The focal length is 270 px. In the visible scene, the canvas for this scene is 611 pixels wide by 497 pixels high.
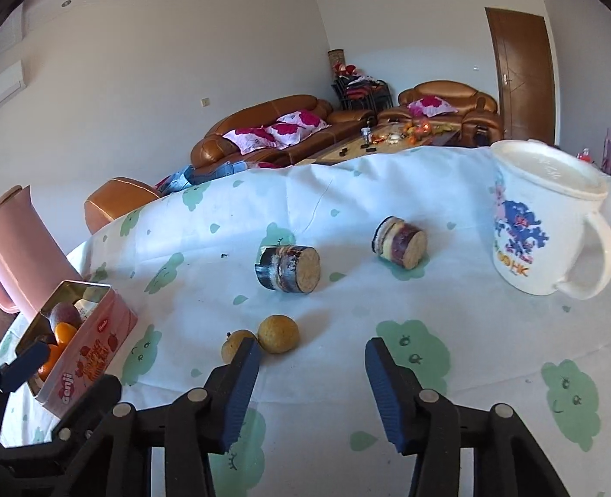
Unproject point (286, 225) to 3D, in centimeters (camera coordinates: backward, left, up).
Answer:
(-27.7, 2.0, 2.4)

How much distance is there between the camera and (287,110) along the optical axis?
9.444ft

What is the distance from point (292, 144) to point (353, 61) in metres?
2.519

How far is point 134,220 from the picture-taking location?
13.65 inches

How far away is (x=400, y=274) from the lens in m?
0.204

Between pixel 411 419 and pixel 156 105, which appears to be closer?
pixel 411 419

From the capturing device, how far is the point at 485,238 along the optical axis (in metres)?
0.210

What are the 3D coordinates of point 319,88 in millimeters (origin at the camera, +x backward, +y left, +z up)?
(-3574, -198, 2475)

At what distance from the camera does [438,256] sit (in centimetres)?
21.0

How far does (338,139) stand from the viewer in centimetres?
262.1

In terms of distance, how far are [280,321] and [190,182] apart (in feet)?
4.286

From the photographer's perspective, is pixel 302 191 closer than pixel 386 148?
Yes

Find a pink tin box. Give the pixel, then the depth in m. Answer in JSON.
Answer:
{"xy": [91, 353], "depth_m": 0.176}

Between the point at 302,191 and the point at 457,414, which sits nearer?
the point at 457,414

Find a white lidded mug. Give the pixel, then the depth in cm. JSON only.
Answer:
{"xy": [536, 219], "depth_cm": 12.0}

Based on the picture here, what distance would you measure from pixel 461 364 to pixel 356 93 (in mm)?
3992

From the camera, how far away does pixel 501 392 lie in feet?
0.338

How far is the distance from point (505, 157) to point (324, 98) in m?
4.231

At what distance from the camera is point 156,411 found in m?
0.063
